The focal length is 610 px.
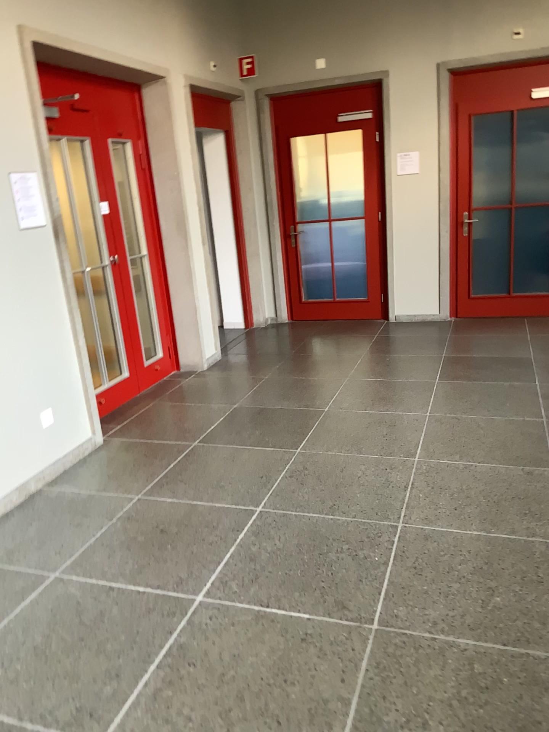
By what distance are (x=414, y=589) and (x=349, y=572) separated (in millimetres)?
275

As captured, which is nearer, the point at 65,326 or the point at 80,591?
the point at 80,591

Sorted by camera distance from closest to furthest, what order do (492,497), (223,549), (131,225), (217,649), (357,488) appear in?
(217,649) < (223,549) < (492,497) < (357,488) < (131,225)

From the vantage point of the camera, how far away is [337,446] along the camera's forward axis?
365cm

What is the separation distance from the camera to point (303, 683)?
1944mm

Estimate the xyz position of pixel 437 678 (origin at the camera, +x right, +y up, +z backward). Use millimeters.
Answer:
(511, -991, -1920)

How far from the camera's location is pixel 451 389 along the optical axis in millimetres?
4414

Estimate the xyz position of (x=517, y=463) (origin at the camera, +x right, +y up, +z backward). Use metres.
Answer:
(1.29, -0.53, -3.24)

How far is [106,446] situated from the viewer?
3.94 metres

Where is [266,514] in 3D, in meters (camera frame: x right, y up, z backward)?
(-0.05, -0.73, -2.95)

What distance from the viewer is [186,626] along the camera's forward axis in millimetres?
2244

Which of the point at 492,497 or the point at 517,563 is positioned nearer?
the point at 517,563

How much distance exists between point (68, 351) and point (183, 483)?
3.65 feet

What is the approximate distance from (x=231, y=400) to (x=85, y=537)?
183 centimetres

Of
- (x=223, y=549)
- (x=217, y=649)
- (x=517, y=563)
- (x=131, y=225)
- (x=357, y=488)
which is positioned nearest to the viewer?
(x=217, y=649)

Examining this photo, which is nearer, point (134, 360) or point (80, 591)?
point (80, 591)

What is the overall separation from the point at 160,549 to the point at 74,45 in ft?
10.1

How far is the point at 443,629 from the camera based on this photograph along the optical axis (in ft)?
6.95

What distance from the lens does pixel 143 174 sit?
4.93 meters

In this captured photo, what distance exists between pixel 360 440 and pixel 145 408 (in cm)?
170

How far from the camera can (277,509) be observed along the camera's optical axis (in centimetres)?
300

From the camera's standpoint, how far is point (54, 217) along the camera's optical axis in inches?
140

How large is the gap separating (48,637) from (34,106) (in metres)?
2.71
